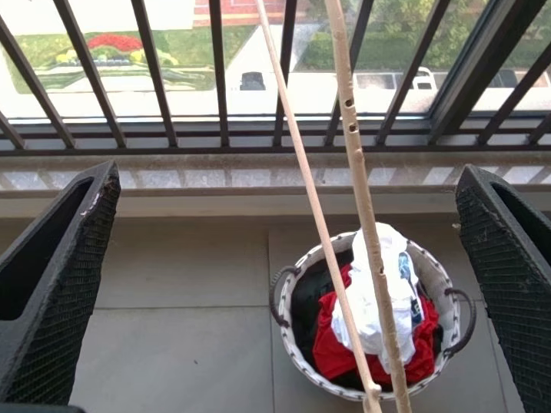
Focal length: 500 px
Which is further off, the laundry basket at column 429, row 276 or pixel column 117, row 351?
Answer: pixel column 117, row 351
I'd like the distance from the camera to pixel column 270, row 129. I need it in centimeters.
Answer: roughly 124 cm
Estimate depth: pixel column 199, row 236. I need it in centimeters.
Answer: roughly 147 cm
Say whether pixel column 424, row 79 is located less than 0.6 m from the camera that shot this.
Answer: no
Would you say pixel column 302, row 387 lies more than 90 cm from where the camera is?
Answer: yes
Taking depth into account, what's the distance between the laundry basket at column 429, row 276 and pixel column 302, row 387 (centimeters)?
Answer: roughly 47 cm
